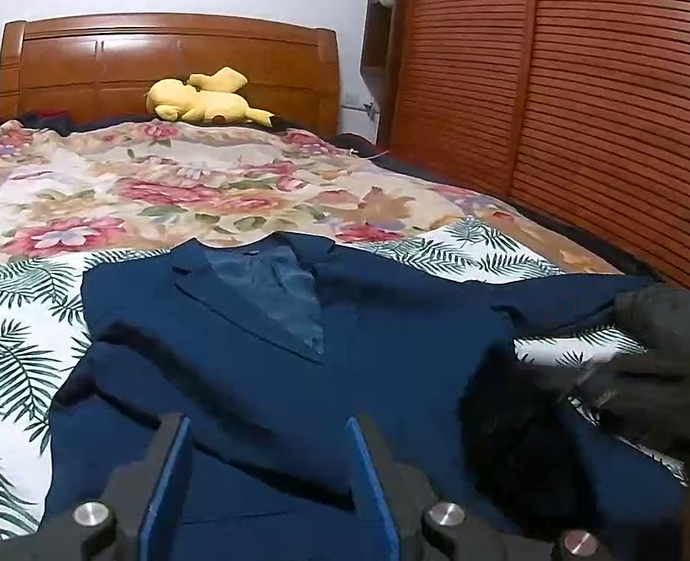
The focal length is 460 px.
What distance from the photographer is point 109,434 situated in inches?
11.17

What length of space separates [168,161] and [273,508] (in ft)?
4.079

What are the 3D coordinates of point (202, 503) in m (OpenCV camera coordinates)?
(-0.083, 0.136, 0.246)

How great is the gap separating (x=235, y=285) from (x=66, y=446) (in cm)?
31.7

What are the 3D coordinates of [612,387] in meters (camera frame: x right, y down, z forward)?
(0.138, 0.051, 0.200)

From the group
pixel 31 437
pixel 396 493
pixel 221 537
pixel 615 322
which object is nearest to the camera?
pixel 396 493

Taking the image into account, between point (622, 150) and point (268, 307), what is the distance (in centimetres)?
90.0

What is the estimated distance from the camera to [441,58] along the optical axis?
4.916 feet

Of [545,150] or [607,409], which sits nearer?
[607,409]

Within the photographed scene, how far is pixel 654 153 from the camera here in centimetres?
82.4

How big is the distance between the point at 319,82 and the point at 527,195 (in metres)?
1.183

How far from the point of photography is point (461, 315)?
1.672 feet

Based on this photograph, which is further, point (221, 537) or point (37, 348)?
point (37, 348)

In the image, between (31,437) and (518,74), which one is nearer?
(31,437)

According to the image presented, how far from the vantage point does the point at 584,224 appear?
1.029 m

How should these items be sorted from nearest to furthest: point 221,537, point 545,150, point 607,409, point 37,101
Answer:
1. point 607,409
2. point 221,537
3. point 545,150
4. point 37,101

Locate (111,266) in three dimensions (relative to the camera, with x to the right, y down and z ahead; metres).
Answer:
(-0.290, -0.021, 0.525)

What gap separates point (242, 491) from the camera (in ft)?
0.866

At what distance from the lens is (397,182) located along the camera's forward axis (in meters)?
1.091

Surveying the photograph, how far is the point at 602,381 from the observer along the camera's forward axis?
211 mm

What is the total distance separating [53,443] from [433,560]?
0.295 meters

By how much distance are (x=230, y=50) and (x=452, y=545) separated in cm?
201.4

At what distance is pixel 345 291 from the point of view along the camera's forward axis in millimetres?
542
